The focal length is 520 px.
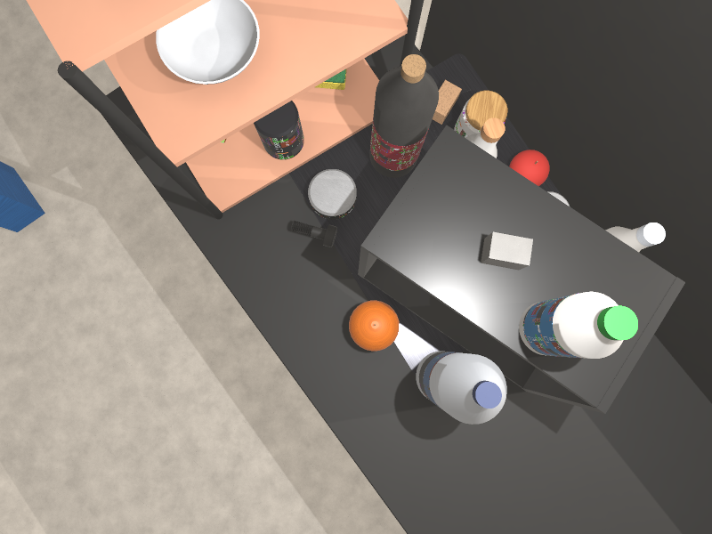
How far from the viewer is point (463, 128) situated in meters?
0.90

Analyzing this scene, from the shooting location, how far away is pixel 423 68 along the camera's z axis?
2.124 ft

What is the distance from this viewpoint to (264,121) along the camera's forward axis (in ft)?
2.74

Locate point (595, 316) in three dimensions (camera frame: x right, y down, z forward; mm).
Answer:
(219, 45, 478)

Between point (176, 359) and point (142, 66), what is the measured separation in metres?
1.14

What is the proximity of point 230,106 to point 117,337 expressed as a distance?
121.9 cm

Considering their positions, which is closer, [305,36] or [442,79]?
[305,36]

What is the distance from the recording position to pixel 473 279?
2.101ft

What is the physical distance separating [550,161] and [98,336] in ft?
4.91

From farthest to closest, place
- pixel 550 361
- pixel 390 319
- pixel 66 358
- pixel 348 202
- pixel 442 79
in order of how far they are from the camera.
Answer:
pixel 66 358 > pixel 442 79 > pixel 348 202 > pixel 390 319 > pixel 550 361

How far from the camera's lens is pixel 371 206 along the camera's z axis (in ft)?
3.09

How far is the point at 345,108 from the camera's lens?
0.96 m

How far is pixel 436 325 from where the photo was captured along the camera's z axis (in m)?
0.90

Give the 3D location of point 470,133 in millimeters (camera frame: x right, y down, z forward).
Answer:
(195, -227, 890)

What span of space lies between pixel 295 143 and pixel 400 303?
330 millimetres

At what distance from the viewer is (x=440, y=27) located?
5.180 feet

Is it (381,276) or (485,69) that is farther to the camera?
(485,69)
